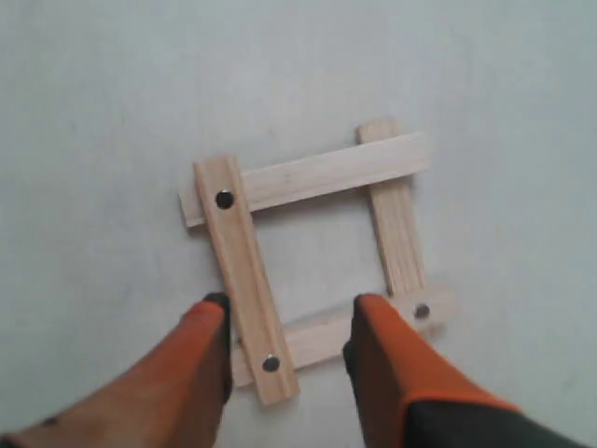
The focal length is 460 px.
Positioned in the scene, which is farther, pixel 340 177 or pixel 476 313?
pixel 476 313

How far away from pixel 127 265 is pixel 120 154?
1.81 inches

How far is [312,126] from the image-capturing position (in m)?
0.204

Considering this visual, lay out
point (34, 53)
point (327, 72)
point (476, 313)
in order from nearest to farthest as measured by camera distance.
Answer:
point (34, 53) → point (327, 72) → point (476, 313)

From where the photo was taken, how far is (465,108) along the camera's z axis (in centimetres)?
22.1

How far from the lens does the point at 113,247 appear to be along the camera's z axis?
19.0 centimetres

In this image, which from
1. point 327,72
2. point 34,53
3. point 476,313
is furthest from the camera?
point 476,313

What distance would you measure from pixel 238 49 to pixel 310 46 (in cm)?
3.1

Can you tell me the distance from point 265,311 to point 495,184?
13.0cm

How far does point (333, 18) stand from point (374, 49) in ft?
0.075

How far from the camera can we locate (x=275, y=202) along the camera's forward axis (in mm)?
199

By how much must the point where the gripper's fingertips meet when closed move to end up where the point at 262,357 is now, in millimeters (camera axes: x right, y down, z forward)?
(-15, 35, 82)

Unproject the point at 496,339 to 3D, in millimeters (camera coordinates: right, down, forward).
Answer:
(103, 69, 239)

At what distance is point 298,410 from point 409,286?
78 millimetres

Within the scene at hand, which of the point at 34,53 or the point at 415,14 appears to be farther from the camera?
the point at 415,14

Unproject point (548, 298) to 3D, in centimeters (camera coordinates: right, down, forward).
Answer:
(13.2, 4.9, 24.4)

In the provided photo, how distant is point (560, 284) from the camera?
246 millimetres

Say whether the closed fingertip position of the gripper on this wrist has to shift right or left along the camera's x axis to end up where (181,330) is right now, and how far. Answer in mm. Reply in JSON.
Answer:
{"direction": "left", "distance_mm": 23}

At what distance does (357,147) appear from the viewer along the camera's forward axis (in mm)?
203

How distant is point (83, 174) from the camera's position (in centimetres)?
18.4

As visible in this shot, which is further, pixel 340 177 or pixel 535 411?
pixel 535 411

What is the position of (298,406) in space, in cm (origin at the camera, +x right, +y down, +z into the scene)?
(0.1, 9.5, 21.7)

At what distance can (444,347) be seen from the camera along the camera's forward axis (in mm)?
232

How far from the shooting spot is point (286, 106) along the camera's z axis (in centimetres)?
20.0

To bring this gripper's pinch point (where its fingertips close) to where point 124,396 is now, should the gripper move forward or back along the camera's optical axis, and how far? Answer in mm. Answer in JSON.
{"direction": "back", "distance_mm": 50}

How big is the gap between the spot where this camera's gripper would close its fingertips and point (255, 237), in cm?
7.5

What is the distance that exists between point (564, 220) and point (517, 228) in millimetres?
29
